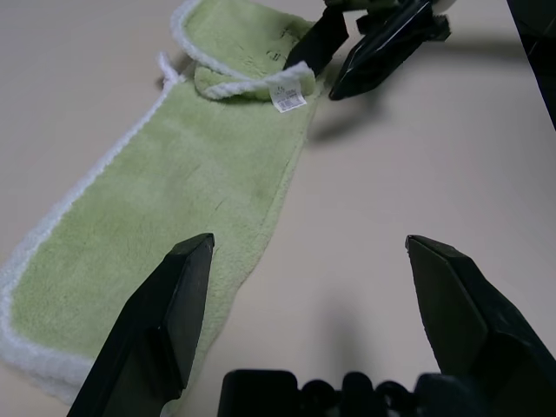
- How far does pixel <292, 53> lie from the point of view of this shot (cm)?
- 28.7 cm
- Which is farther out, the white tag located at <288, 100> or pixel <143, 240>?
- The white tag located at <288, 100>
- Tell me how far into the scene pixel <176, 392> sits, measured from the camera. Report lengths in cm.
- 8.6 cm
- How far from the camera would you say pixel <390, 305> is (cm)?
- 18.0 cm
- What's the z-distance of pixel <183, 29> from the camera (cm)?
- 29.3 cm
